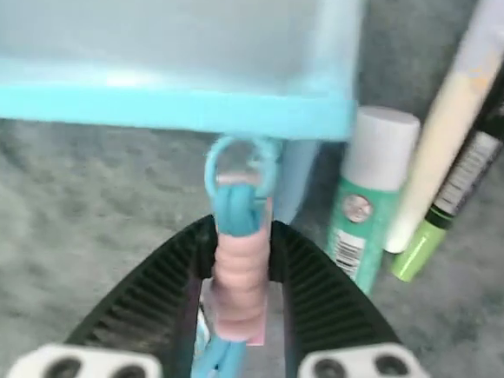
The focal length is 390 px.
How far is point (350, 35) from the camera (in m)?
0.136
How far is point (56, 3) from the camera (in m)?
0.135
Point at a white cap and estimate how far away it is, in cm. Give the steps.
Position in the image: (376, 161)
Edges: (369, 189), (391, 108)
Size in the image = √((391 - 369)² + (189 - 108)²) = 84 px
Real size ≈ 3.0 cm
Depth = focal length × real size / size in the image = 390 × 3.0 / 84 = 13.9 cm
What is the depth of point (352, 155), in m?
0.142
